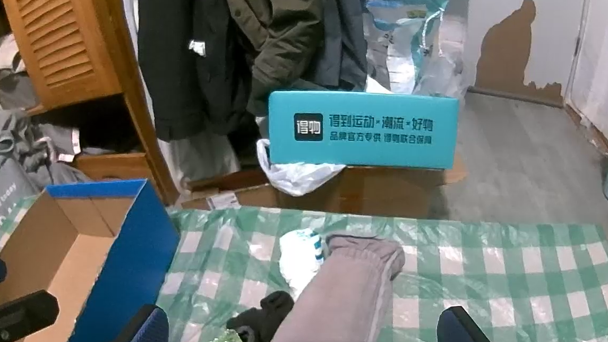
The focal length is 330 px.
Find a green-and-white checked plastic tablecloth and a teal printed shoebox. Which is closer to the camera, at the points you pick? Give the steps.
Green-and-white checked plastic tablecloth: at (502, 277), depth ≈ 34.5 cm
Teal printed shoebox: at (362, 132), depth ≈ 55.5 cm
Compare the depths: 34.5 < 55.5
Closer to the camera: green-and-white checked plastic tablecloth
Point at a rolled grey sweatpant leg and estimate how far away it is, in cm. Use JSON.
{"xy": [332, 326], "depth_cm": 28.0}
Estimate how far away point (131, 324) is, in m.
0.087
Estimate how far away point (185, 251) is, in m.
0.419
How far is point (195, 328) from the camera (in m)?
0.326
